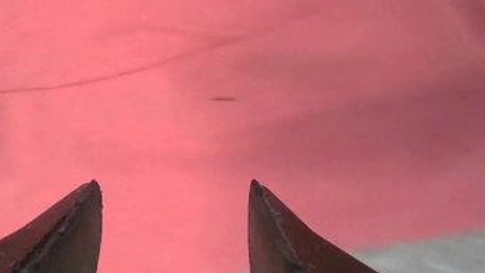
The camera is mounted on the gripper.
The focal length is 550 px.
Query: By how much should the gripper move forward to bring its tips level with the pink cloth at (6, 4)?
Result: Close to 95 mm.
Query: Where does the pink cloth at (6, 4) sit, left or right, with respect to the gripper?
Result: I'd say left.
